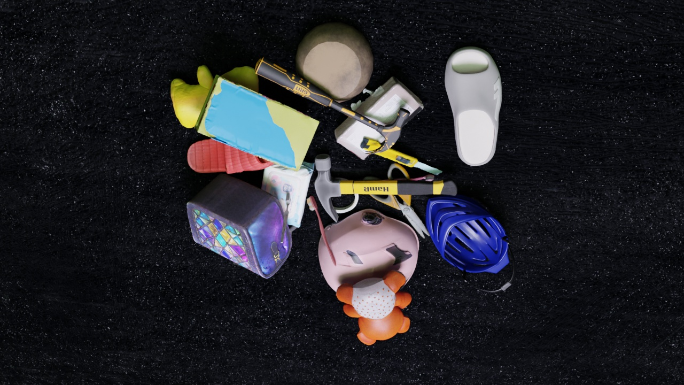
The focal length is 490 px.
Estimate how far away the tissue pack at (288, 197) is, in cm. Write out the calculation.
Edges: (288, 168), (288, 225)
Physical span parallel to the image plane ~ 13.5 cm
Apparent span = 225 - 168 = 57 px
Depth = focal length * physical span / apparent span = 490 * 13.5 / 57 = 116.1 cm
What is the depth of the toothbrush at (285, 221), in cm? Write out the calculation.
Edges: (287, 192), (281, 243)
Physical span parallel to the image plane ~ 10.8 cm
Apparent span = sqrt((287 - 281)**2 + (243 - 192)**2) = 51 px
Depth = focal length * physical span / apparent span = 490 * 10.8 / 51 = 103.8 cm
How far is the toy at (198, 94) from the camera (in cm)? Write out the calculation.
Edges: (174, 113), (254, 68)
Physical span parallel to the image plane ~ 19.4 cm
Apparent span = sqrt((254 - 174)**2 + (113 - 68)**2) = 92 px
Depth = focal length * physical span / apparent span = 490 * 19.4 / 92 = 103.3 cm
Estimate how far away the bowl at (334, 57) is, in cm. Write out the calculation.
Edges: (337, 22), (337, 101)
Physical span parallel to the image plane ~ 15.9 cm
Apparent span = 101 - 22 = 79 px
Depth = focal length * physical span / apparent span = 490 * 15.9 / 79 = 98.6 cm
